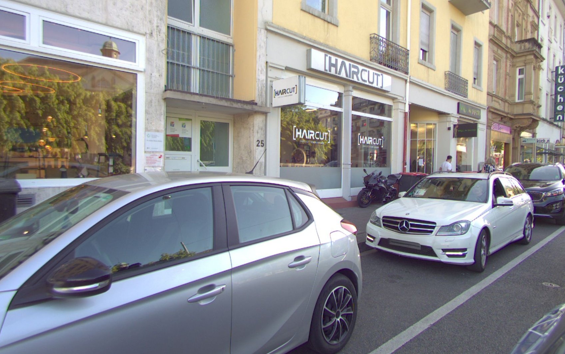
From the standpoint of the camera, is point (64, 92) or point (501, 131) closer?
point (64, 92)

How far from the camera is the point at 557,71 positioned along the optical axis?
31285 mm

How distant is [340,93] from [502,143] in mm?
17194

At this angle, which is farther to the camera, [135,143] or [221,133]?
[221,133]

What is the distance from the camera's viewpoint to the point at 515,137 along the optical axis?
21.7 m

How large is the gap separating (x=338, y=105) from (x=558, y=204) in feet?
20.7

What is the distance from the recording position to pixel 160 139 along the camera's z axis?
23.0 feet

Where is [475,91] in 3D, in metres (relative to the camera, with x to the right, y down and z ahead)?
(9.72, -4.16, 16.90)

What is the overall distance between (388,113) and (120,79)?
8.73 m

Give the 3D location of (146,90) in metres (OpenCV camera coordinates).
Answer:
(-2.49, -1.51, 5.90)

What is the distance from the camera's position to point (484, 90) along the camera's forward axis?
58.5ft

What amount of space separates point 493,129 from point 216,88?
17276 mm

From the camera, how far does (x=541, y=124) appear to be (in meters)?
26.8

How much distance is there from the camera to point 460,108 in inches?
620

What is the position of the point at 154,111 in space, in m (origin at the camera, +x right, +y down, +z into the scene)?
(-2.38, -1.17, 6.03)

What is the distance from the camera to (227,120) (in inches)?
320

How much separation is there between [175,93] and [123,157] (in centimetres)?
208

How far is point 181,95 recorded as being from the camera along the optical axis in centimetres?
616

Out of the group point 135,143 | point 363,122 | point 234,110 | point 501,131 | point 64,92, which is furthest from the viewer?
point 501,131

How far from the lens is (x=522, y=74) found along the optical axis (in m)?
21.4

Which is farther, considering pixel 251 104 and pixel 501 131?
pixel 501 131

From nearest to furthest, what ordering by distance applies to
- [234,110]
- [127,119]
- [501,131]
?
1. [127,119]
2. [234,110]
3. [501,131]

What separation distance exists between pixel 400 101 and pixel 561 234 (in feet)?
20.2
